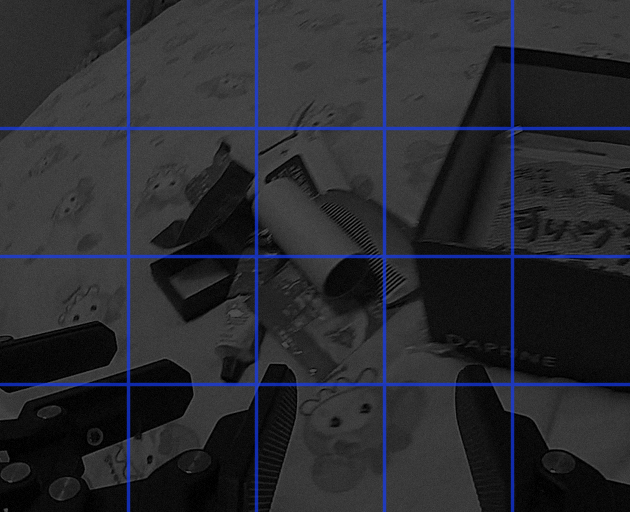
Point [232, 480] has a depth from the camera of 3 in.
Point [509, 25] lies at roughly 22 in from the camera.
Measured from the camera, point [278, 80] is 24 in away.
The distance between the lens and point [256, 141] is 20 in.
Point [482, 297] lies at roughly 9 in from the camera.
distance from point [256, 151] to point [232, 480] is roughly 17 in
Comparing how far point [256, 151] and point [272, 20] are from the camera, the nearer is point [256, 151].
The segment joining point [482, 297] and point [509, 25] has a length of 20 in.
